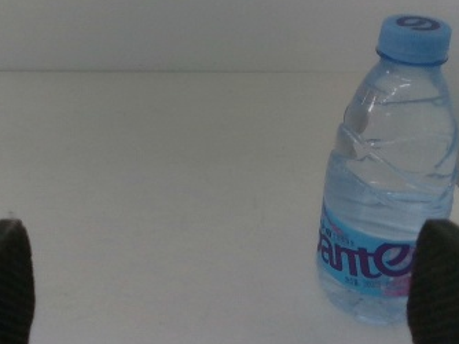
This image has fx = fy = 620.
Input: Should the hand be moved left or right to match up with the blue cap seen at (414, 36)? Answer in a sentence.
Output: For alignment with the blue cap seen at (414, 36), the direction of travel is right.
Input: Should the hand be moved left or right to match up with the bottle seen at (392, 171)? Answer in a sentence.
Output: For alignment with the bottle seen at (392, 171), the direction of travel is right.
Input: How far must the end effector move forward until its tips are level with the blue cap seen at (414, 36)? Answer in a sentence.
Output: The forward distance from the fingertips along the tool axis to the blue cap seen at (414, 36) is 16.6 cm.
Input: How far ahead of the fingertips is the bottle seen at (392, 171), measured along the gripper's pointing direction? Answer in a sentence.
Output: The forward distance from the fingertips along the tool axis to the bottle seen at (392, 171) is 16.6 cm.
